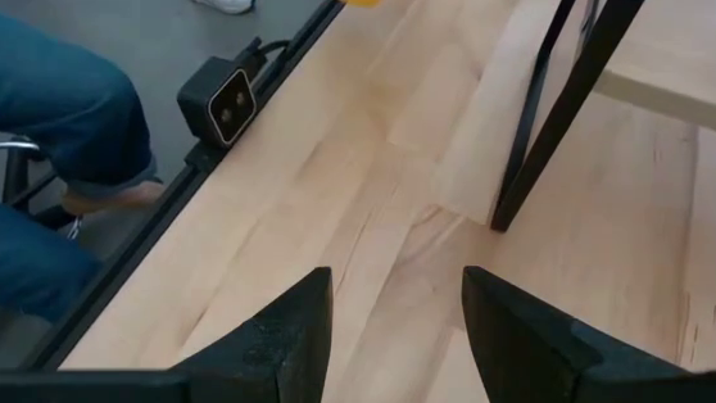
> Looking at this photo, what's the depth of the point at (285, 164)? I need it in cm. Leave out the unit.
31.7
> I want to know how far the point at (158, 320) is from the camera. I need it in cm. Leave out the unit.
25.8
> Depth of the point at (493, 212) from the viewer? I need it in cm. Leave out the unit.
30.1
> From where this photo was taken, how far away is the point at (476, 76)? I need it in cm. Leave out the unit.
37.0
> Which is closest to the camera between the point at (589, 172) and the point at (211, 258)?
point at (211, 258)
